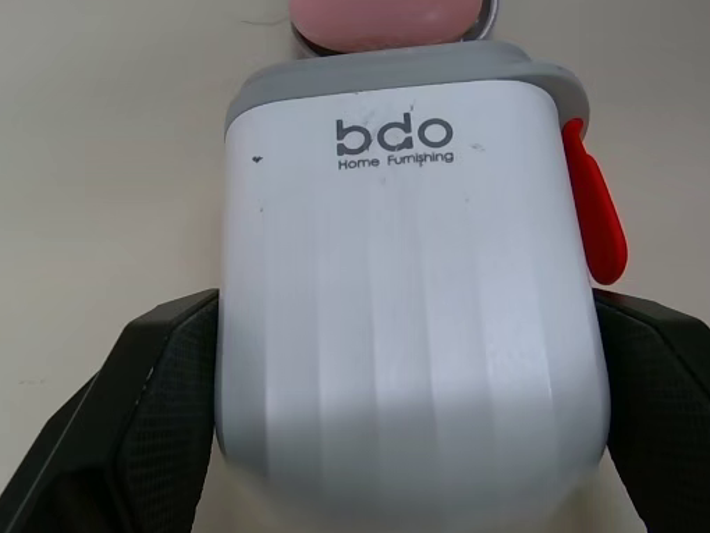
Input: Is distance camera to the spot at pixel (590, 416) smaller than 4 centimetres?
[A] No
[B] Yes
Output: [A]
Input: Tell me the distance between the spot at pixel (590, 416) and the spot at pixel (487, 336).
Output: 1.8 centimetres
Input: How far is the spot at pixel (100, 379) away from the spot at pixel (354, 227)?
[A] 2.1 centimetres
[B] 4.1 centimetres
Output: [B]
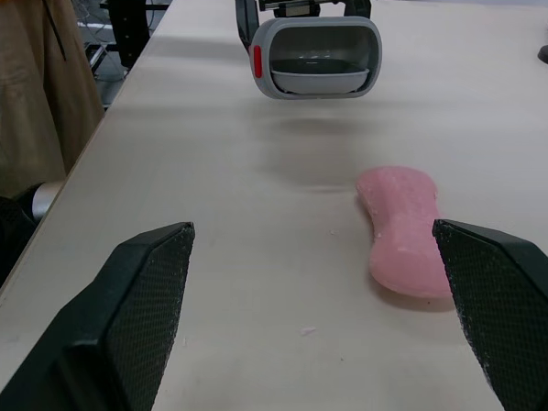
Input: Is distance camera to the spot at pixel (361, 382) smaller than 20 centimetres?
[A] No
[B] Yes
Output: [B]
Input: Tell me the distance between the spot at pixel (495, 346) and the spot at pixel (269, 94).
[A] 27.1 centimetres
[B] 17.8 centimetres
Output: [B]
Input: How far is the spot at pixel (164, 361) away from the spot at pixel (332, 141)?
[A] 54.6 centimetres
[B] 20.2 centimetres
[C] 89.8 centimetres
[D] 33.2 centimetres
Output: [B]
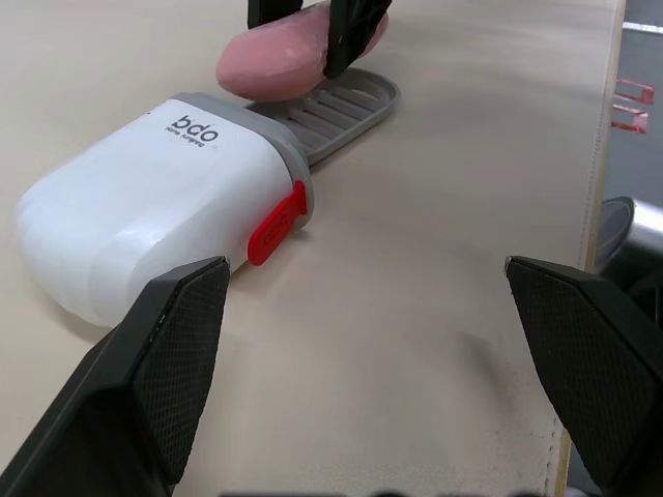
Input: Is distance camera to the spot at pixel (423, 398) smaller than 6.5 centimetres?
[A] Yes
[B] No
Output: [B]
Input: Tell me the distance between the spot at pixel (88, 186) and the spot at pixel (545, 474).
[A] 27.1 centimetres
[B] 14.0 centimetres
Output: [B]
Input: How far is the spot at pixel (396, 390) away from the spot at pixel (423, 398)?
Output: 0.7 centimetres
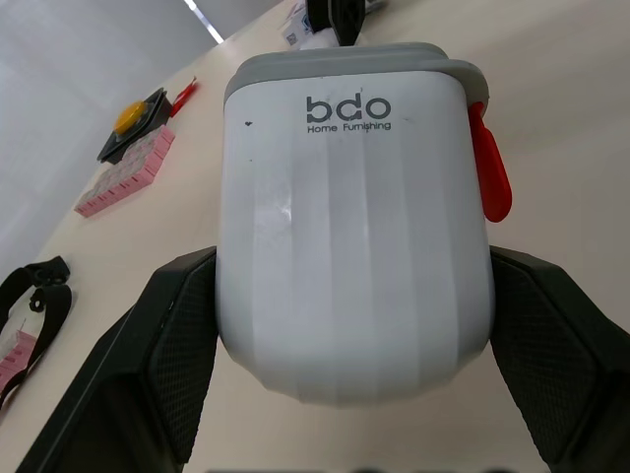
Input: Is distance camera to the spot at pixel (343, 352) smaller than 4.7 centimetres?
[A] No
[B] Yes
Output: [A]
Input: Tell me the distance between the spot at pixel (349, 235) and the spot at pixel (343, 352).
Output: 2.3 centimetres
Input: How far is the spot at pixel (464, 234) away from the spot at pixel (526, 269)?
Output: 1.4 centimetres
